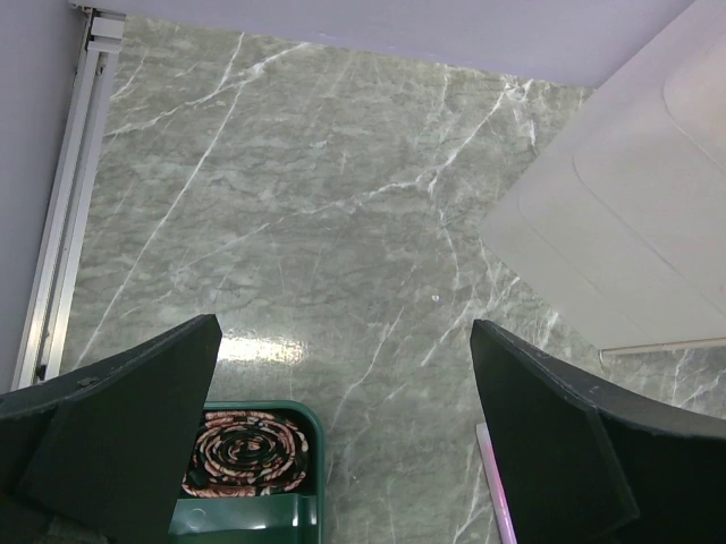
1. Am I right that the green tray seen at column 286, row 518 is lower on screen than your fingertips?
Yes.
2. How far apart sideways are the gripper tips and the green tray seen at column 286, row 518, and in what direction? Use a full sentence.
The arm's lateral step to align the jaws with the green tray seen at column 286, row 518 is 5.5 cm to the left.
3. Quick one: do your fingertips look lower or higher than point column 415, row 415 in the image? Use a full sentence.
In the image, the fingertips appear higher than point column 415, row 415.
